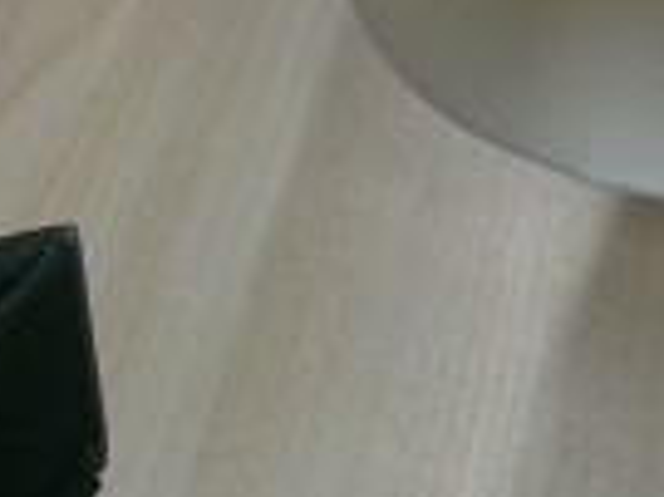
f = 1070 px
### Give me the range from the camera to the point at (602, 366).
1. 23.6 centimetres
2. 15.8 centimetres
2

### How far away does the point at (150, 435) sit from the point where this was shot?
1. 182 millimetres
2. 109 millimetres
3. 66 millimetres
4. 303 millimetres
1

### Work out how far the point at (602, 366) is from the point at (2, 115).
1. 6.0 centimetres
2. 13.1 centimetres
2

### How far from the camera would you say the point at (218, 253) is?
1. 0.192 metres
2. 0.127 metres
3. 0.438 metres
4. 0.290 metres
1

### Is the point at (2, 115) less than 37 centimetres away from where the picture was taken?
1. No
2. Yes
2

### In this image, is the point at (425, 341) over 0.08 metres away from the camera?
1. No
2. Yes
2

